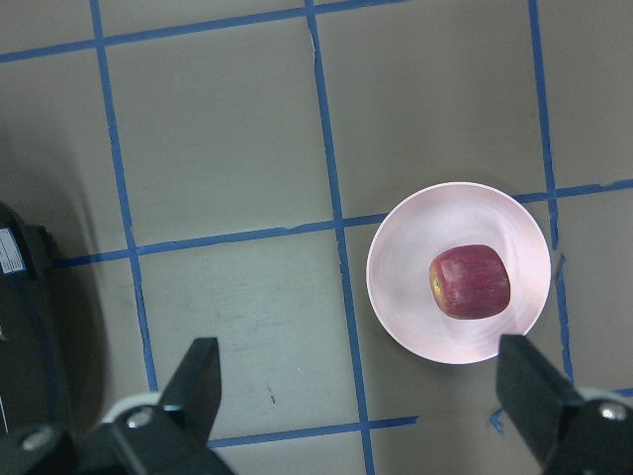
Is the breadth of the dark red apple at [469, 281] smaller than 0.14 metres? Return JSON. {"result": true}
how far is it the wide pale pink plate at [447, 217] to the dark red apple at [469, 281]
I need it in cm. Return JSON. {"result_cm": 9.3}
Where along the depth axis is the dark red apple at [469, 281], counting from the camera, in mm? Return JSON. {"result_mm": 444}
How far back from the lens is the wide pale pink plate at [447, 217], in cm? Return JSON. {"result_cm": 51.2}
